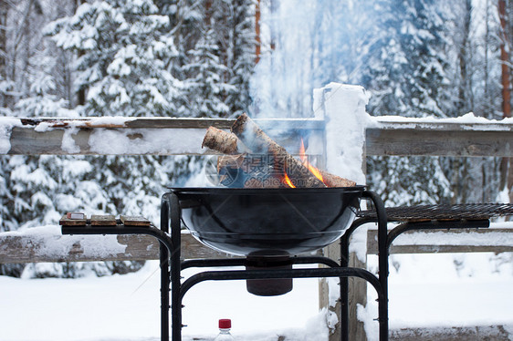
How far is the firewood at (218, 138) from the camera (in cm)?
145.0
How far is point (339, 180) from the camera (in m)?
1.51
